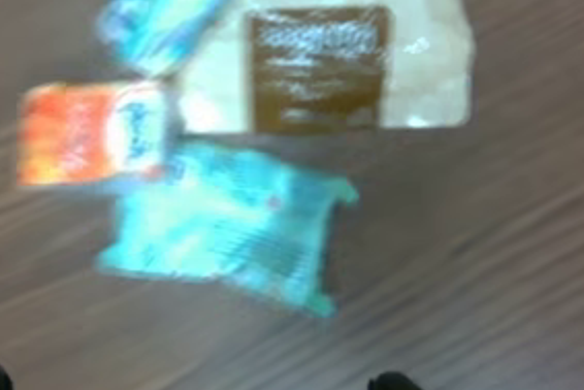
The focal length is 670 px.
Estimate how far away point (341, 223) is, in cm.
35.6
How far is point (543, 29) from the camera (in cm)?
33.8
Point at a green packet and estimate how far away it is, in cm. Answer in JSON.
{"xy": [225, 223], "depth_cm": 34.0}
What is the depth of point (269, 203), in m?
0.333
